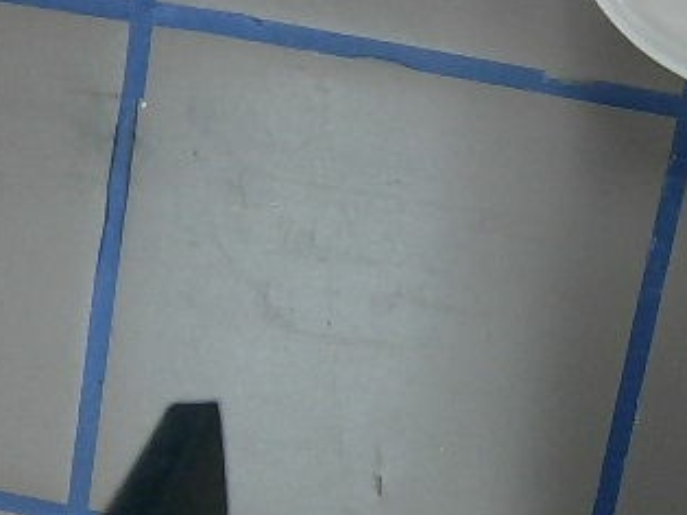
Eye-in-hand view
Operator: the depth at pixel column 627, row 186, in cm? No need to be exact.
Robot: about 47 cm
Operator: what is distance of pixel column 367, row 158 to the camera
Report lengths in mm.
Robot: about 484 mm
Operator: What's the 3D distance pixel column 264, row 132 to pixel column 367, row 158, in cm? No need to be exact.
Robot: about 5 cm
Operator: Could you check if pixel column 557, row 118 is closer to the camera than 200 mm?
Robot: no
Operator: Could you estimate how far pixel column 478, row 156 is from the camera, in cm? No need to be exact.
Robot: about 48 cm
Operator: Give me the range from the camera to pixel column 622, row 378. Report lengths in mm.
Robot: about 485 mm
